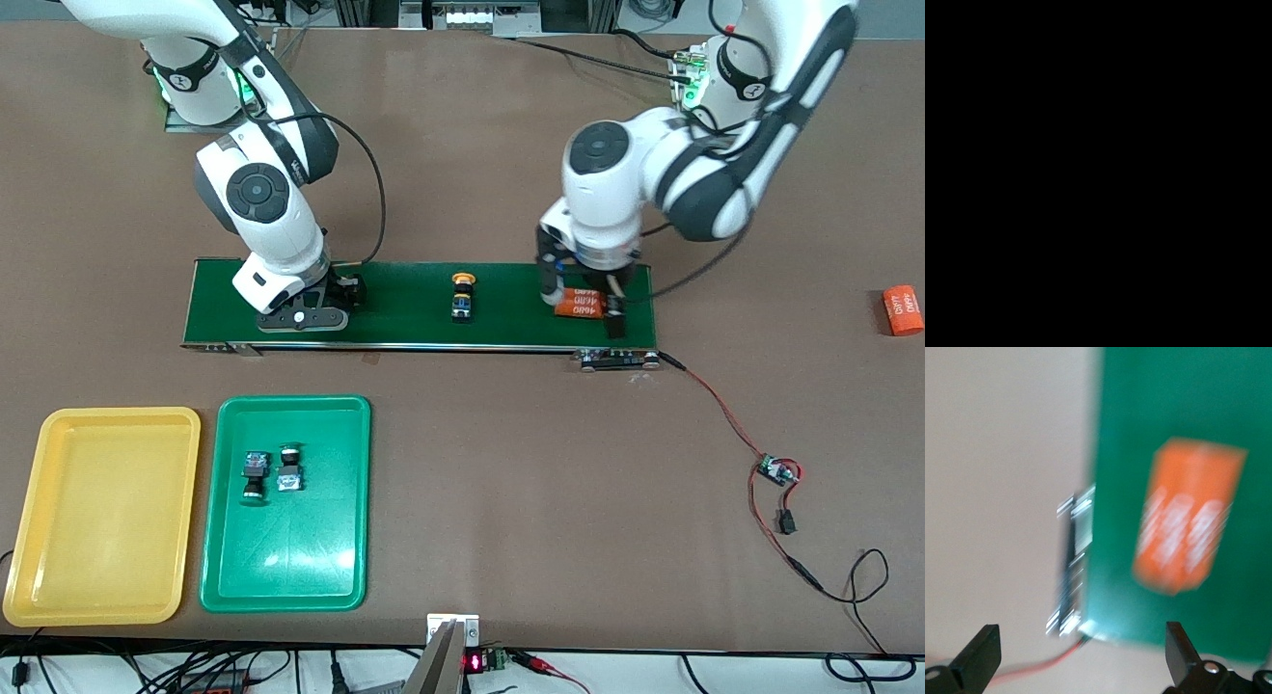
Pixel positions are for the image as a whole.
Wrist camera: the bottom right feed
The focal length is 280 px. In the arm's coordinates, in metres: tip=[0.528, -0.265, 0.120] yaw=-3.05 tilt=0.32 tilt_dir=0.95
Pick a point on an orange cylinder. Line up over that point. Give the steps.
Orange cylinder: pixel (1186, 517)
Going straight down, the gripper lands at: (1105, 577)
Offset right in the picture ≈ 0.057 m
Offset up in the picture ≈ 0.053 m
Picture right, in the arm's axes = (cos(yaw), sin(yaw)) = (cos(-3.05), sin(-3.05)) = (-0.996, -0.091)
Picture up, in the arm's axes = (-sin(yaw), cos(yaw)) = (0.091, -0.996)
Move = offset right × picture right + offset up × picture up = 0.057 × (-0.996, -0.091) + 0.053 × (0.091, -0.996) = (-0.052, -0.058) m
New position = tip + move = (0.528, -0.265) + (-0.052, -0.058) = (0.476, -0.323) m
Length of the move = √((-0.052)² + (-0.058)²) = 0.078 m
Lined up before moving (within 0.02 m)? 0.078 ≥ 0.02, so no
